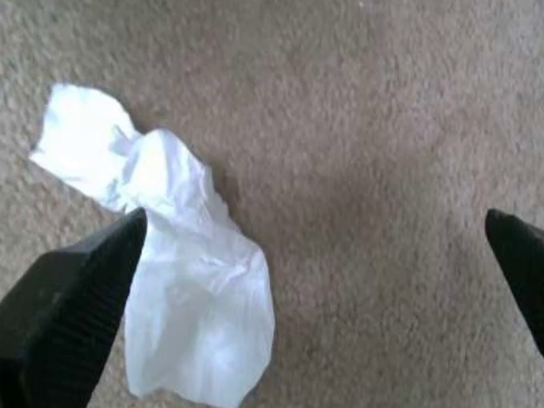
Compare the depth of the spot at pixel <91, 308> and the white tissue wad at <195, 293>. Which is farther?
The white tissue wad at <195, 293>.

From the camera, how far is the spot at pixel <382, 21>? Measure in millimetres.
197 mm.

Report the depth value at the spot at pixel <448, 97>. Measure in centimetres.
20.2 cm.

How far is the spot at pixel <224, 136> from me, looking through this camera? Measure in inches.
7.1 in.

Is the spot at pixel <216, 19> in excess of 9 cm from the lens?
Yes.

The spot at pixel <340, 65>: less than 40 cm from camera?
Yes.

